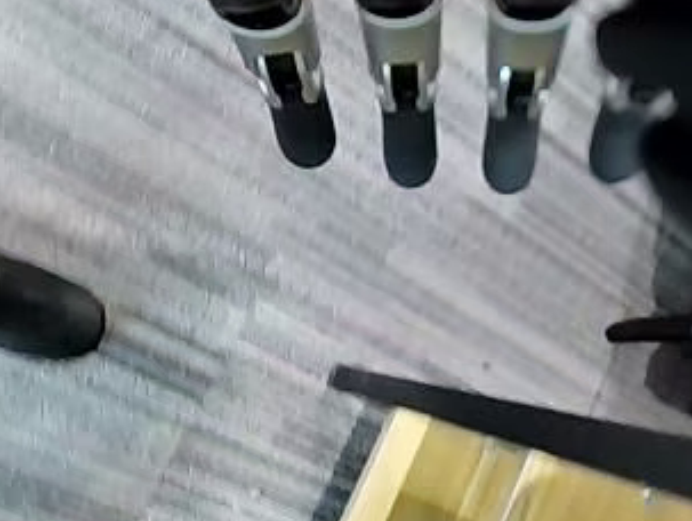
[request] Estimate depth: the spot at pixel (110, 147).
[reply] The camera is 60.4 cm from the spot at pixel (110, 147).
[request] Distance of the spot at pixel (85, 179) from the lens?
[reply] That's 59.9 cm.
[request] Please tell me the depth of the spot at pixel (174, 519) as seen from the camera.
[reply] 59.6 cm or so.
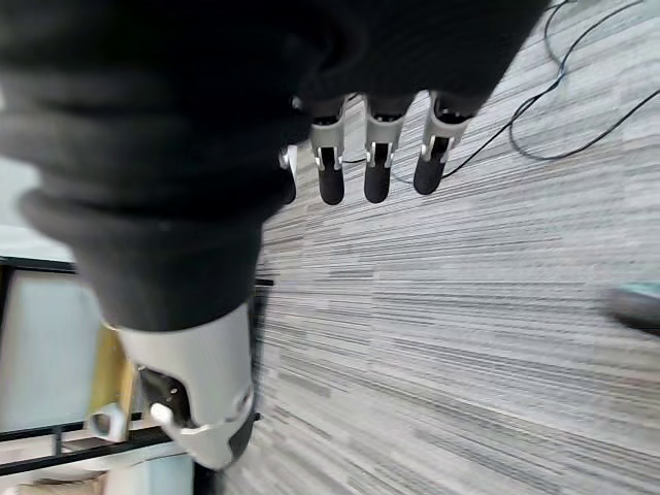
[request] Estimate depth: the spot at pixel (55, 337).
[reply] The camera is 106.8 cm from the spot at pixel (55, 337).
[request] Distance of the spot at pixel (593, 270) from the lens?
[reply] That's 52.2 cm.
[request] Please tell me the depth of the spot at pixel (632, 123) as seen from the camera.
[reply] 50.1 cm or so.
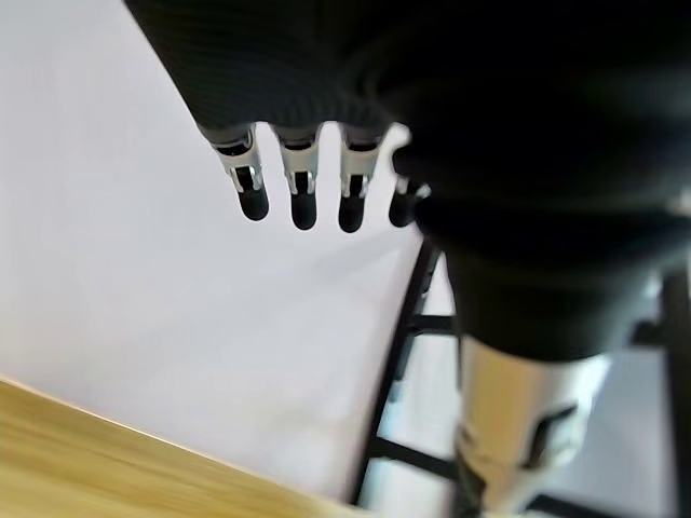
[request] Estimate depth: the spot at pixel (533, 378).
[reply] The camera is 7.2 cm from the spot at pixel (533, 378).
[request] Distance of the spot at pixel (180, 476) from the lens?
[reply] That's 19.4 cm.
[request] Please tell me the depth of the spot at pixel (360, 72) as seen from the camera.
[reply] 5.4 cm or so.
